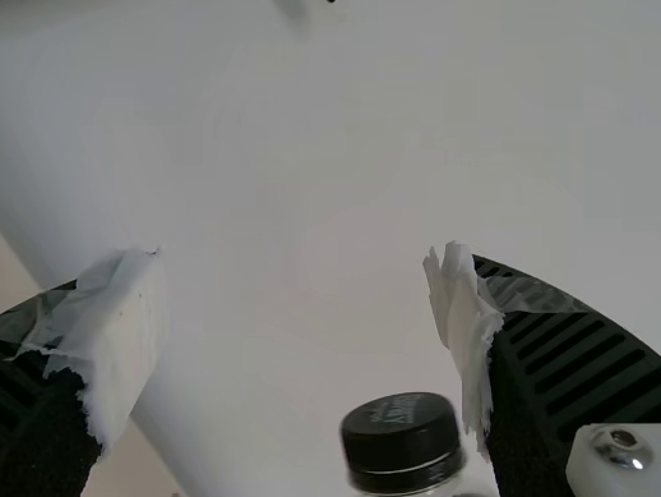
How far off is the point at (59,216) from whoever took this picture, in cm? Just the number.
52.1

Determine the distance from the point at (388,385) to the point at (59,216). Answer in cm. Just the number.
43.0

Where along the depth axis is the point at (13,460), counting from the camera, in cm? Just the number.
7.3

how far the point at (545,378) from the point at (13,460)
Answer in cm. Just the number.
8.5

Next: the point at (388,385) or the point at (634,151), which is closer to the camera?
point at (634,151)

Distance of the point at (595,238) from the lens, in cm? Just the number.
54.3

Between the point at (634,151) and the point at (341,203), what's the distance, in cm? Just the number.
30.6

